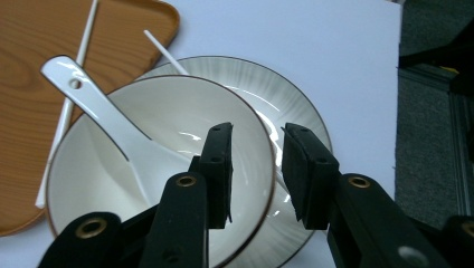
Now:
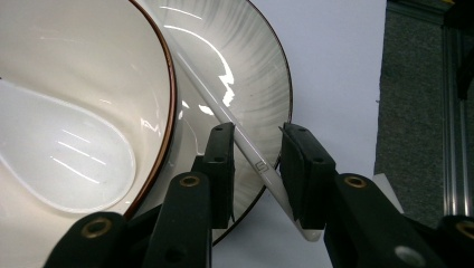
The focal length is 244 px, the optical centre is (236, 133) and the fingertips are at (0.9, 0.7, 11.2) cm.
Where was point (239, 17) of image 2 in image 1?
[293, 100]
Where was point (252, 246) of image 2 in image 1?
out of view
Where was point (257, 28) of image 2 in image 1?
[306, 109]
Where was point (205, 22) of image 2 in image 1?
[264, 101]
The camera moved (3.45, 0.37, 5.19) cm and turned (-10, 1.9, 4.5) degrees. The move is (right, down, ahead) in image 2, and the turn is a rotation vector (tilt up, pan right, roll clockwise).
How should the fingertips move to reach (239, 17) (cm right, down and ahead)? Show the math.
In image 1: (293, 100)
Lens distortion: small
Without the rotation = (293, 100) rotated by (10, -1.9, -4.5) degrees = (282, 51)
Parallax in x = 282 - 239 = 43 px
Pixels from centre = 282 - 236 = 46 px
Depth = (focal length · move right - pixels from centre · move ahead) / parallax = (244 · 3.45 - 46 · 5.19) / 43 = (841.8 - 238.74) / 43 = 603.06 / 43 = 14.0 cm
Right of the camera = (x - centre x) · depth / focal length = (239 - 236) · 14.0 / 244 = 0.2 cm
Down from the camera = (y - centre y) · depth / focal length = (17 - 133) · 14.0 / 244 = -6.7 cm
From the fingertips = (right, down, depth) - fingertips = (0.2, -6.7, 14.0) - (0.9, 0.7, 11.2) = (-0.7, -7.4, 2.8) cm
Between the fingers? no
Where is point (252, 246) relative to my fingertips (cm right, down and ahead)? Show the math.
In image 1: out of view, so can't triangulate
Estimated depth ≈ 13.3 cm
Right of the camera = (x - centre x) · depth / focal length = (252 - 236) · 13.3 / 244 = 0.9 cm
Down from the camera = (y - centre y) · depth / focal length = (246 - 133) · 13.3 / 244 = 6.2 cm
From the fingertips = (right, down, depth) - fingertips = (0.9, 6.2, 13.3) - (0.9, 0.7, 11.2) = (0.0, 5.5, 2.1) cm
Between the fingers? no
